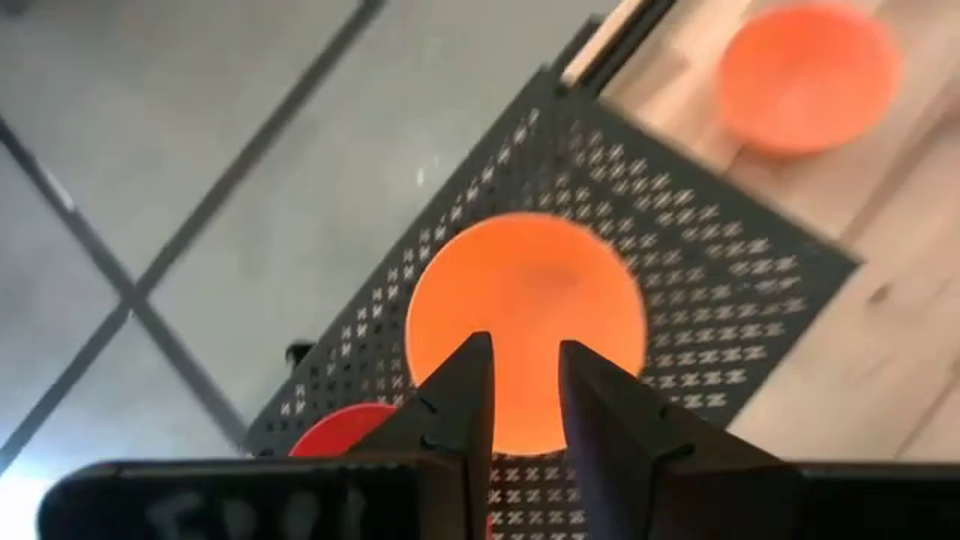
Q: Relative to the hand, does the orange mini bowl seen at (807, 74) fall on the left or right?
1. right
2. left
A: 1
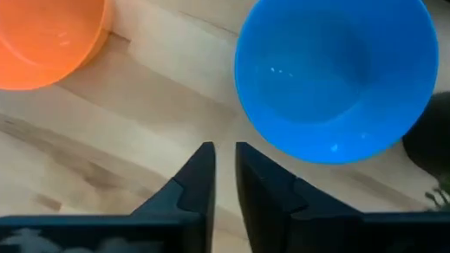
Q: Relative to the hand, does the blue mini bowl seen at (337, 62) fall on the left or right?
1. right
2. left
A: 1
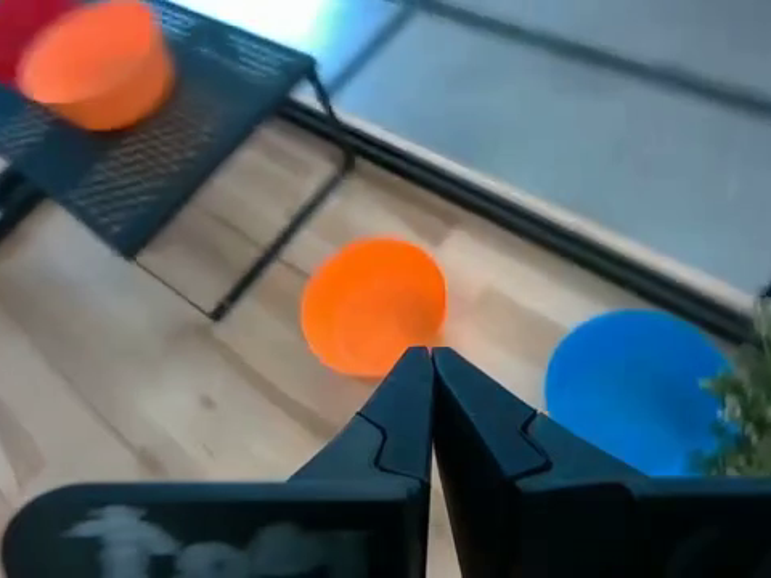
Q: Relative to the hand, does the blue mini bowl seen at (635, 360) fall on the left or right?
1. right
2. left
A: 1
